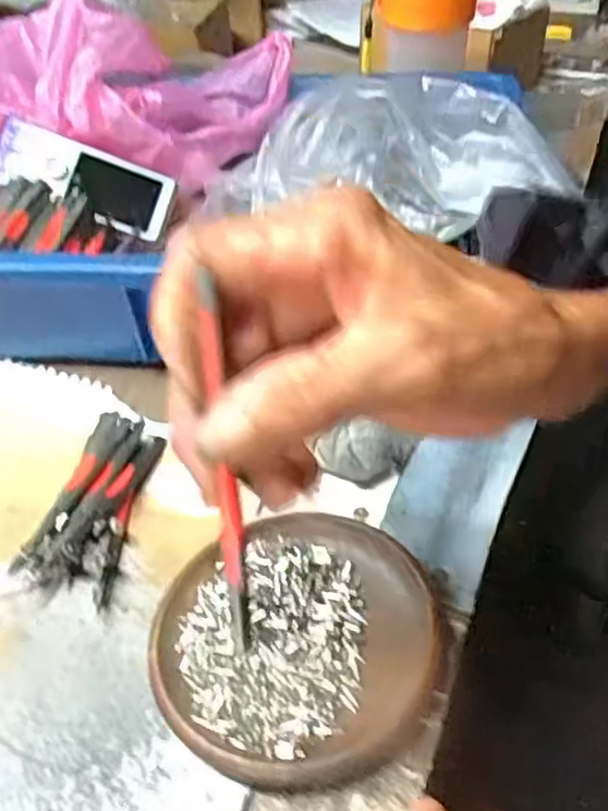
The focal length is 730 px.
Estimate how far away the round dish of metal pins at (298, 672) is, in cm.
29.6
